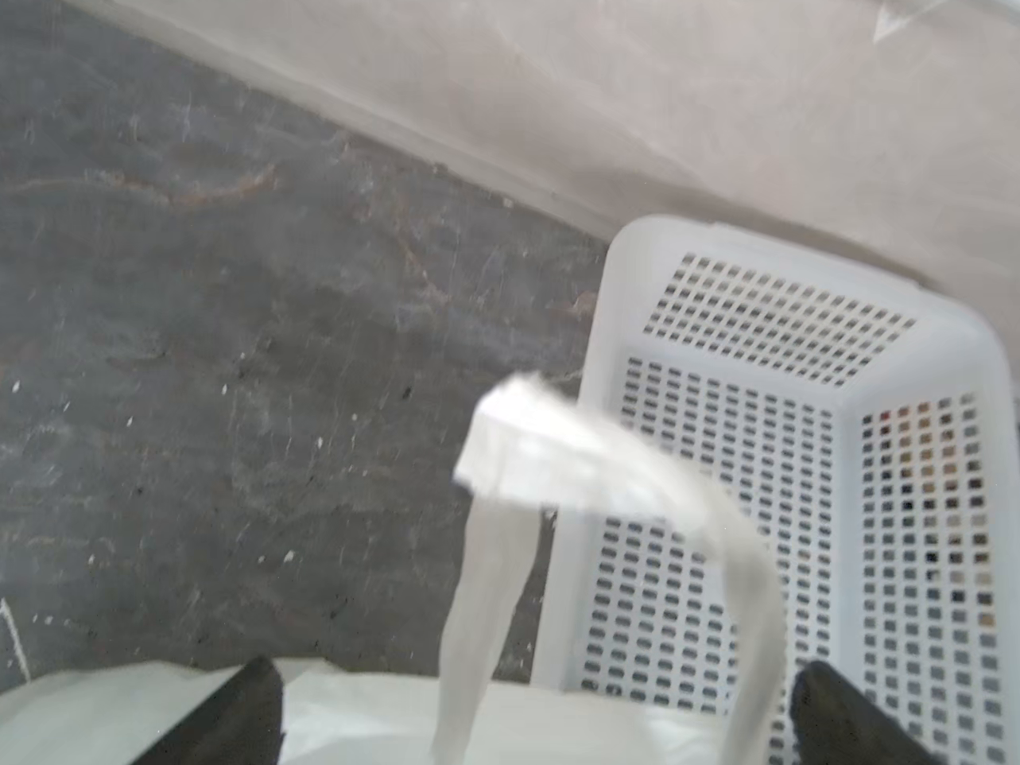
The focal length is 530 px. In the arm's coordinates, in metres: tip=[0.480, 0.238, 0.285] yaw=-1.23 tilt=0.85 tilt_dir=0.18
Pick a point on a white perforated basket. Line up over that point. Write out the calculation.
White perforated basket: at (816, 379)
Where the gripper would land: (475, 624)
Error right in the picture ~ 0.249 m
Error up in the picture ~ 0.164 m
Picture right, in the arm's axes = (cos(yaw), sin(yaw)) = (cos(-1.23), sin(-1.23)) = (0.334, -0.942)
Picture up, in the arm's axes = (-sin(yaw), cos(yaw)) = (0.942, 0.334)
Move = error right * picture right + error up * picture up = 0.249 * (0.334, -0.942) + 0.164 * (0.942, 0.334) = (0.238, -0.180) m
Goal = tip + move = (0.480, 0.238) + (0.238, -0.180) = (0.718, 0.058) m
Length of the move = sqrt(0.238**2 + (-0.180)**2) = 0.298 m
Lined up already (within 0.02 m)? 0.298 >= 0.02, so no
